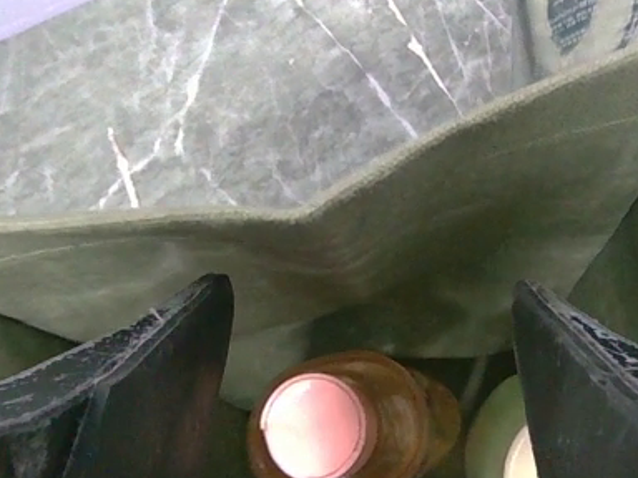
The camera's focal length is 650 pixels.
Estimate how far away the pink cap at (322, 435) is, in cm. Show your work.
Actual size: about 3.0 cm
Edge pixels: (276, 389), (352, 465)
Size in the image = sqrt((352 - 276)^2 + (465 - 389)^2) = 107 px
Distance from the camera = focal length * actual size / size in the image = 650 * 3.0 / 107 = 18.2 cm
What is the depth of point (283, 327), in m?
0.244
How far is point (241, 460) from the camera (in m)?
0.332
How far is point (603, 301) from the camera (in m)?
0.258
